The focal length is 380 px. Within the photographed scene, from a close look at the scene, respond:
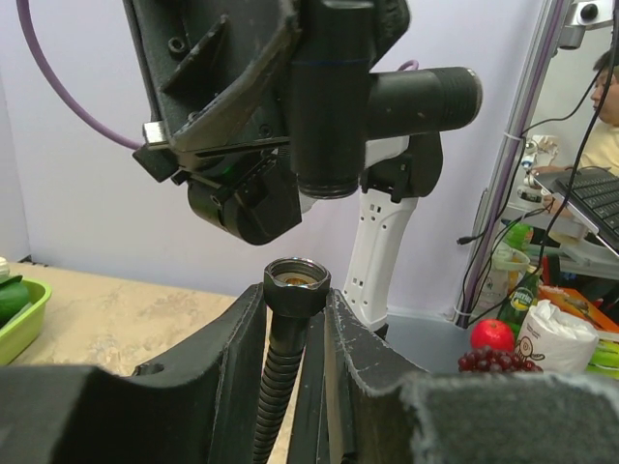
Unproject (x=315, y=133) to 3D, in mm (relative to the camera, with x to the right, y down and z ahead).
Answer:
(0, -28, 104)

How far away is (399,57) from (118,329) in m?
0.719

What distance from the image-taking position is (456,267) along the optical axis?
0.827 metres

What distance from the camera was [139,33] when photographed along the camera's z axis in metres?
0.152

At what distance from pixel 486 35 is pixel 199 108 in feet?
2.275

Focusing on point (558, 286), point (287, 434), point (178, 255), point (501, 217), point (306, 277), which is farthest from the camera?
point (558, 286)

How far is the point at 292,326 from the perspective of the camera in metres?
0.137

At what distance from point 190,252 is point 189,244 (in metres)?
0.022

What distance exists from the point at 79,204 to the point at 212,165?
755 mm

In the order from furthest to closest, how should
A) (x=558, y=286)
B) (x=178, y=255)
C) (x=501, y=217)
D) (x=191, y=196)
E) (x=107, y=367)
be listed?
(x=558, y=286) → (x=178, y=255) → (x=501, y=217) → (x=107, y=367) → (x=191, y=196)

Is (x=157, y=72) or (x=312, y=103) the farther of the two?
(x=157, y=72)

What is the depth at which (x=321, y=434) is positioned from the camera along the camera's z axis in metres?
0.535

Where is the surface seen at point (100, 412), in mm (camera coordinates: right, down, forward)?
(-22, 18, 37)

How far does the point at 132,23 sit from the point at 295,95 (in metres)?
0.105

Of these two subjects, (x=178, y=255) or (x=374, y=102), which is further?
(x=178, y=255)

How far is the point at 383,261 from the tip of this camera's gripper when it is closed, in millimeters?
361

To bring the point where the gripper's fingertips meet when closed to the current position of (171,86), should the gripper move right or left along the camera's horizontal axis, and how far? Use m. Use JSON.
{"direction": "left", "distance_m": 0.047}

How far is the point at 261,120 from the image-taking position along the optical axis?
0.169 meters

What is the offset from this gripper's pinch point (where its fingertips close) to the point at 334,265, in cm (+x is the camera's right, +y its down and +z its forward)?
(5.0, 4.4, 70.8)

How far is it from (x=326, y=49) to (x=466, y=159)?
2.381 ft

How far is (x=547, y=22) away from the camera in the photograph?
63.0 centimetres

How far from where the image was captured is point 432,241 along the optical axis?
0.812 meters

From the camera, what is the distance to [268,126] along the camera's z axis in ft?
0.563

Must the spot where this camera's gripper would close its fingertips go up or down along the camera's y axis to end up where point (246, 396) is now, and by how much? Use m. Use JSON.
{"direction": "down", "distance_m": 0.018}

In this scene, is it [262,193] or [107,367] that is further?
[107,367]

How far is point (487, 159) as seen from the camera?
74.2 centimetres

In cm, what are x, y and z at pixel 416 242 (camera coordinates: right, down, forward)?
(21.8, 1.5, 81.6)
